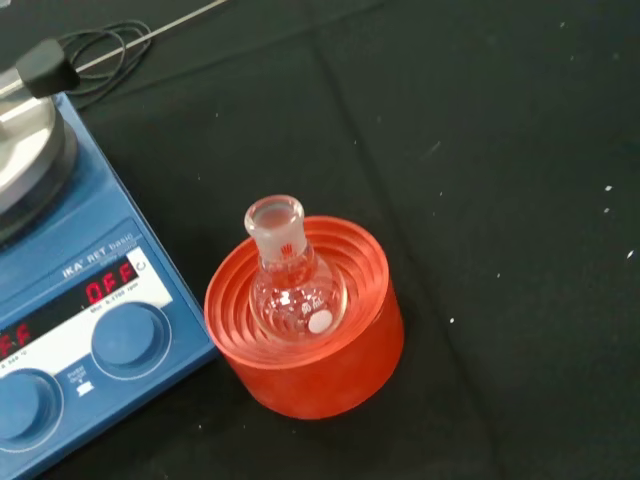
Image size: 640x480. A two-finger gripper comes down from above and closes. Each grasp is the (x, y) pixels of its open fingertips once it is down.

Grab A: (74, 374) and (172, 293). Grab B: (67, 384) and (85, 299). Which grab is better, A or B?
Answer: A

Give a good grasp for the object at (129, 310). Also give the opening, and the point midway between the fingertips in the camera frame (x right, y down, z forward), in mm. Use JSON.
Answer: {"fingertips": [[89, 379], [166, 299]], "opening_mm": 54, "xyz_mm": [-100, 50, 316]}

